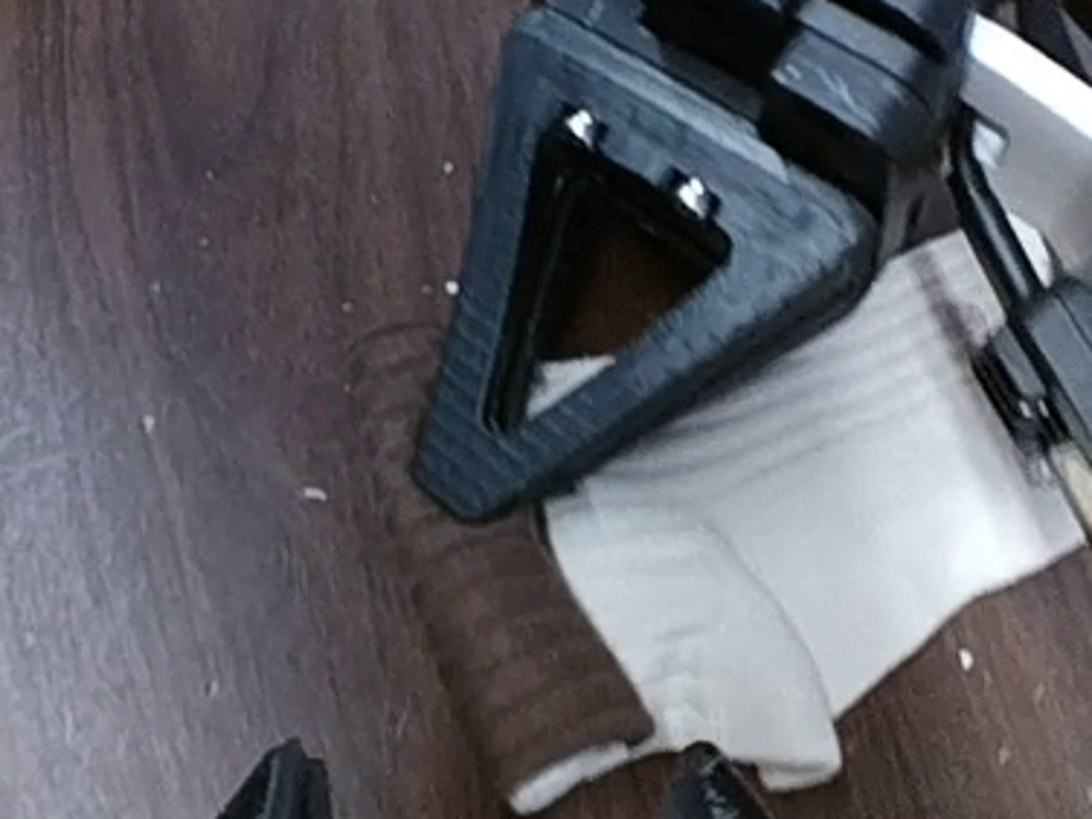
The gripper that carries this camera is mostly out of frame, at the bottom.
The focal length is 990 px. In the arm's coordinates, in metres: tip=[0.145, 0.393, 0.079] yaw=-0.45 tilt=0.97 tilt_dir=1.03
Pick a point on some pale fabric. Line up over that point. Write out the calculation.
Pale fabric: pixel (785, 544)
Where the gripper would land: (440, 796)
Gap right in the image ≈ 0.065 m
Gap up in the image ≈ 0.045 m
Image right, in the arm's axes = (cos(yaw), sin(yaw)) = (cos(-0.45), sin(-0.45)) = (0.900, -0.435)
Image up, in the arm's axes = (-sin(yaw), cos(yaw)) = (0.435, 0.900)
Move = gap right × image right + gap up × image up = 0.065 × (0.900, -0.435) + 0.045 × (0.435, 0.900) = (0.078, 0.012) m
Target = tip + move = (0.145, 0.393) + (0.078, 0.012) = (0.223, 0.405) m
Distance to move = √(0.078² + 0.012²) = 0.079 m
Lined up already (within 0.02 m)? 0.079 ≥ 0.02, so no
